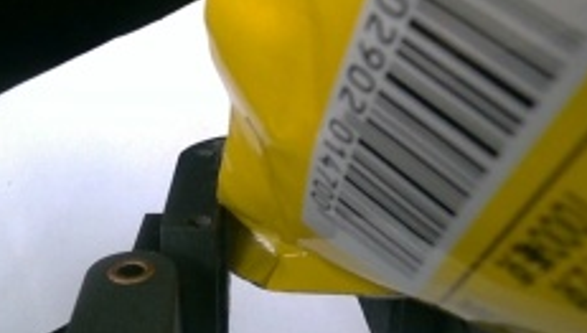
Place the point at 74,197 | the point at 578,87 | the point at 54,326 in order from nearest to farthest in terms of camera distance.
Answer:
the point at 578,87 < the point at 54,326 < the point at 74,197

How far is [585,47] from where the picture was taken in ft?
0.141

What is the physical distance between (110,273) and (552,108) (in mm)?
56

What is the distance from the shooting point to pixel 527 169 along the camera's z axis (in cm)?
5.0

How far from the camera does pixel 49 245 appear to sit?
27.4 cm

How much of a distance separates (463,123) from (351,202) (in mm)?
19

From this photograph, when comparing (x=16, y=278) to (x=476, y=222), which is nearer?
(x=476, y=222)

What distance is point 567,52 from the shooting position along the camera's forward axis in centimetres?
4.4

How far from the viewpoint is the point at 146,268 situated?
0.074m

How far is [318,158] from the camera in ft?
0.214

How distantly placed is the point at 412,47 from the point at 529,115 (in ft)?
0.038

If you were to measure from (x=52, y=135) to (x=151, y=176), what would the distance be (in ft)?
0.272

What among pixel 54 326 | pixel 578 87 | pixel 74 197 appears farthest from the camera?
pixel 74 197

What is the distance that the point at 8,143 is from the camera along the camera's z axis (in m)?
0.332

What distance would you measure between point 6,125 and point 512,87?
36.1 cm

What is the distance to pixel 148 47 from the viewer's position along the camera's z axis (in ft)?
1.255

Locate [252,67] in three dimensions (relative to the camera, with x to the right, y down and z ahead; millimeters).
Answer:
(-5, -12, 66)

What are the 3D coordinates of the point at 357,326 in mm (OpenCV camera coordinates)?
(25, 64, 224)

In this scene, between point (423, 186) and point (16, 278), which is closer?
point (423, 186)

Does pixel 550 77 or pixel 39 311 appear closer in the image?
pixel 550 77

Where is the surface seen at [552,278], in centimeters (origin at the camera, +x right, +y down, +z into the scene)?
(2.4, 1.1, 5.5)

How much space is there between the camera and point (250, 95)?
0.068 metres
